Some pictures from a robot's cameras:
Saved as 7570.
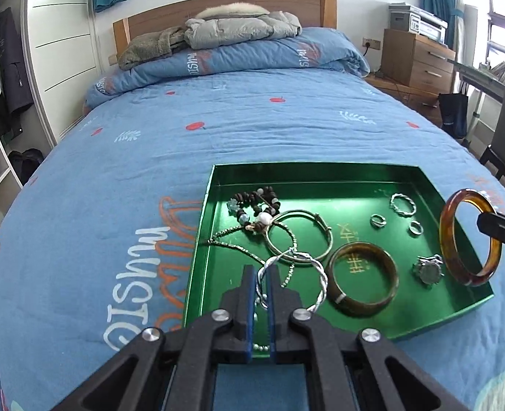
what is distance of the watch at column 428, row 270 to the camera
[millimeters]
167
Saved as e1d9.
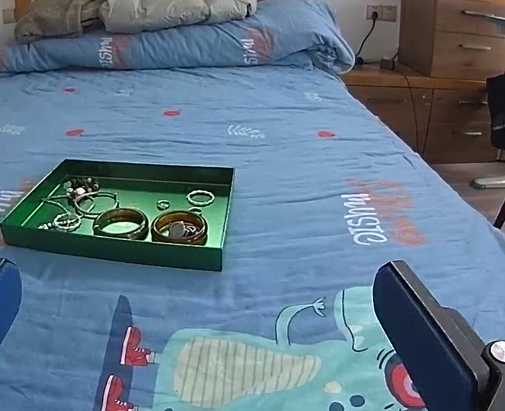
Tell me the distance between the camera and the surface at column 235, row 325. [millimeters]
416
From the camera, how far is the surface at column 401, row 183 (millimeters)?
705
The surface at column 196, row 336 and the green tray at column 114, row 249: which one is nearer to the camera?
surface at column 196, row 336
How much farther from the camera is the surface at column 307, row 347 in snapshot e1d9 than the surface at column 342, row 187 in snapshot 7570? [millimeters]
113
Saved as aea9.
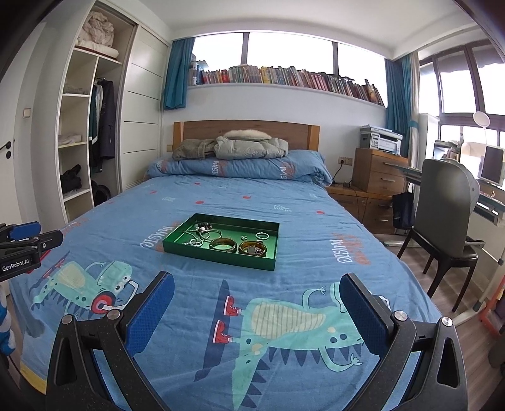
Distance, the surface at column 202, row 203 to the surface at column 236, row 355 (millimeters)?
719
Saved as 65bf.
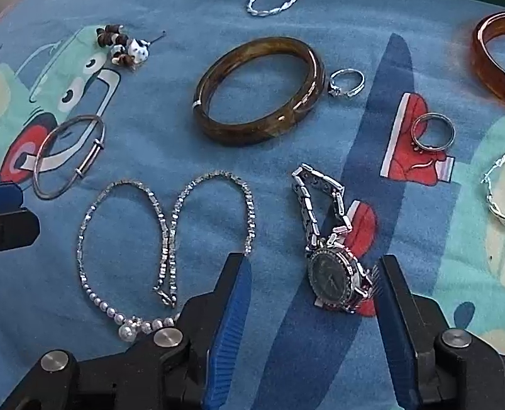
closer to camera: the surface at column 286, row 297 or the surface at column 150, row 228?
surface at column 286, row 297
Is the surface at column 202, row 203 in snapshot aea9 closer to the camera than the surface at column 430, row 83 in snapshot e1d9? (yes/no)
Yes.
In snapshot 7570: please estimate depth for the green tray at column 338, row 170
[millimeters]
278
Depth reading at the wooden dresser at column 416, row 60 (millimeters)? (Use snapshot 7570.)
983
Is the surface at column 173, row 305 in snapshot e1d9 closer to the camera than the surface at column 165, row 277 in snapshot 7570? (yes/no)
No.
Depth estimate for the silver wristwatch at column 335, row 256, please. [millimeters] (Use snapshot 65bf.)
138
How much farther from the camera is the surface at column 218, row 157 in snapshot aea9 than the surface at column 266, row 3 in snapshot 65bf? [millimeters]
1250
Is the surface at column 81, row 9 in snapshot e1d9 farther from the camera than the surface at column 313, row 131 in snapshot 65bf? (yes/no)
Yes.
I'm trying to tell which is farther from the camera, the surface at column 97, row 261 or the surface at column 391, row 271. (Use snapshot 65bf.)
surface at column 97, row 261
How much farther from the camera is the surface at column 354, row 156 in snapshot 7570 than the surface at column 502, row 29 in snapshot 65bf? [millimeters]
173
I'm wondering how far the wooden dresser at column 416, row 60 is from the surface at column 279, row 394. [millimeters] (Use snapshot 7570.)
1800
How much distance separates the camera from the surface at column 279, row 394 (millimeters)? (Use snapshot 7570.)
123
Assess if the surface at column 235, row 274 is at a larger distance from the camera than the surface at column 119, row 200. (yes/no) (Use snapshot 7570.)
No.
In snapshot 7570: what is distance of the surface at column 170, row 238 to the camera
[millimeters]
238
